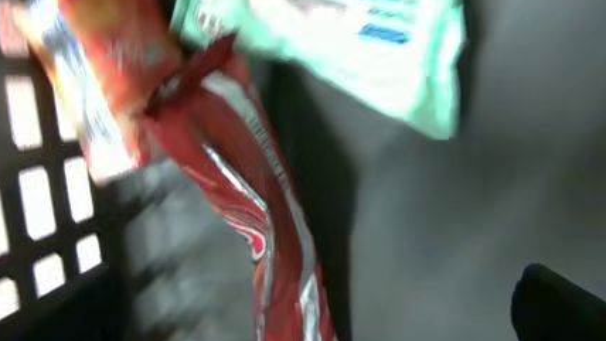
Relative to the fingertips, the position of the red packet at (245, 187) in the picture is higher.
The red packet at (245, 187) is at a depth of 16 cm.
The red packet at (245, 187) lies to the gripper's left.
